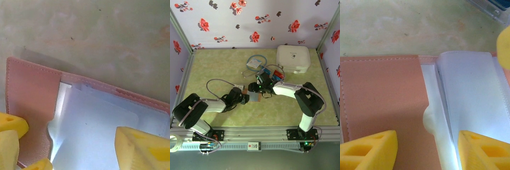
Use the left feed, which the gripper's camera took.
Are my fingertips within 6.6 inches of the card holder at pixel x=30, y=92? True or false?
True
